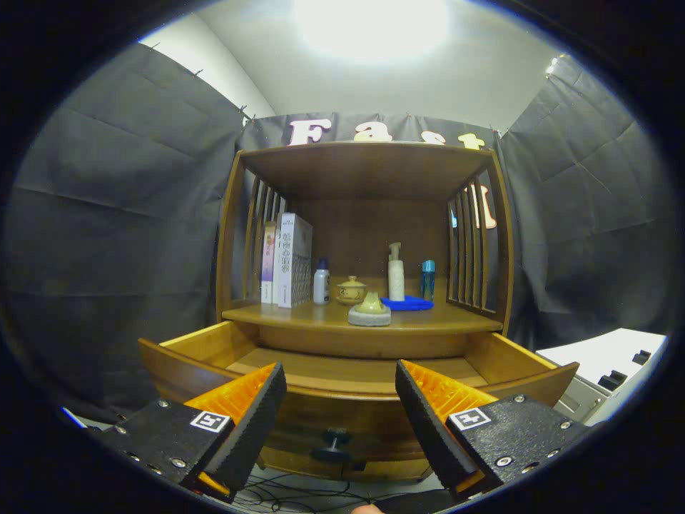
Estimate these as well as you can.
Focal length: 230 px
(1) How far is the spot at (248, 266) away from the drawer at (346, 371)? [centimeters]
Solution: Best guess: 34.2 centimeters.
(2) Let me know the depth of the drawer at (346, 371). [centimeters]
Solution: I'd estimate 38.6 centimeters.
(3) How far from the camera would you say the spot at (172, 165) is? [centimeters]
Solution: It's 80.1 centimeters away.
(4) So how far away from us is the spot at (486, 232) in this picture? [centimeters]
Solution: I'd estimate 44.2 centimeters.
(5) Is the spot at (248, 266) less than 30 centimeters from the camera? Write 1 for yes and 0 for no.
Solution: 0
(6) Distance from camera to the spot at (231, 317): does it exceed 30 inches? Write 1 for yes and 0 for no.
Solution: 0
